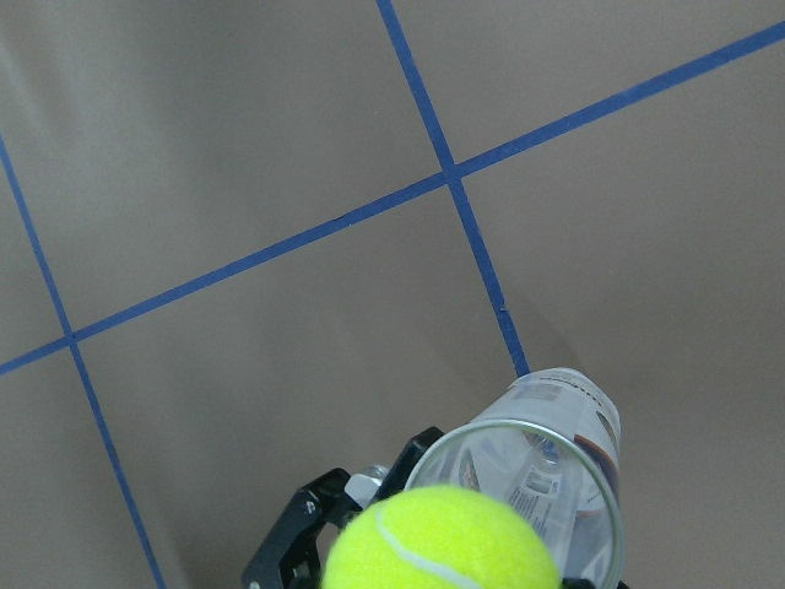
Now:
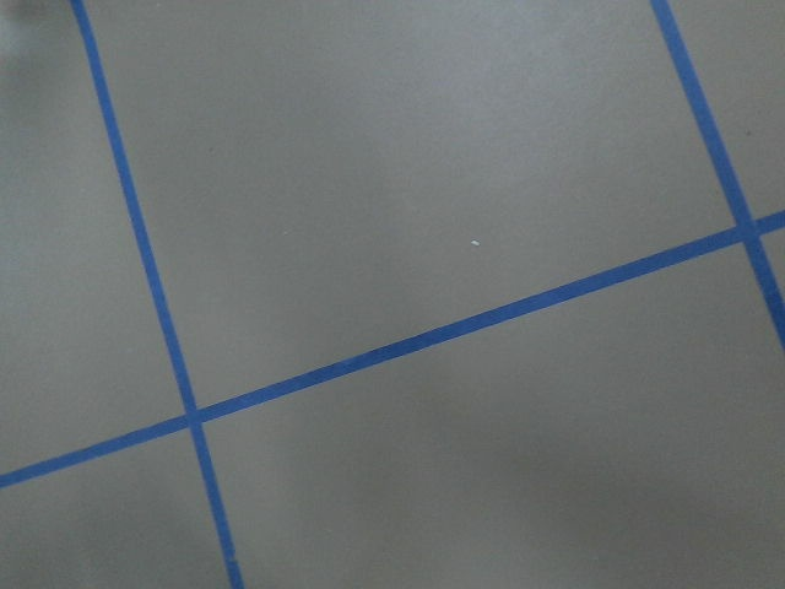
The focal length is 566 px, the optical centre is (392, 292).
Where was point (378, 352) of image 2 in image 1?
[662, 78]
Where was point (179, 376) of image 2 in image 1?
[431, 133]
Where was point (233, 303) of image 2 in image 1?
[488, 47]
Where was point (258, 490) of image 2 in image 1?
[524, 241]
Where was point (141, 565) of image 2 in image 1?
[403, 325]
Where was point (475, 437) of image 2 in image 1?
[781, 159]
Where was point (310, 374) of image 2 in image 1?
[581, 113]
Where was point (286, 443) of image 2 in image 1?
[555, 189]
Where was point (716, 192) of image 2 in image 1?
out of view
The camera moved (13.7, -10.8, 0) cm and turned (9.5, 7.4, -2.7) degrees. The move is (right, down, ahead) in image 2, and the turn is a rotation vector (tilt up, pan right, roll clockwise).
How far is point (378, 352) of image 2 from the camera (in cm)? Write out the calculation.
Same point in image 1: (662, 78)
Lens distortion: small
With the camera's turn undone = (662, 78) rotated by (-9.5, -7.4, 2.7) degrees = (574, 198)
Parallax in x = 574 − 378 = 196 px
Pixels from centre = 574 − 392 = 182 px
Depth = (focal length × move right − pixels from centre × move ahead) ÷ parallax = (566 × 13.7 − 182 × 0) ÷ 196 = (7754.2 − 0) ÷ 196 = 7754.2 ÷ 196 = 39.6 cm
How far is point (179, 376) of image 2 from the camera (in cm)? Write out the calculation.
Same point in image 1: (431, 133)
Lens distortion: small
With the camera's turn undone = (431, 133) rotated by (-9.5, -7.4, 2.7) degrees = (363, 231)
Parallax in x = 363 − 179 = 184 px
Pixels from centre = 363 − 392 = -29 px
Depth = (focal length × move right − pixels from centre × move ahead) ÷ parallax = (566 × 13.7 − (-29) × 0) ÷ 184 = (7754.2 − 0) ÷ 184 = 7754.2 ÷ 184 = 42.1 cm
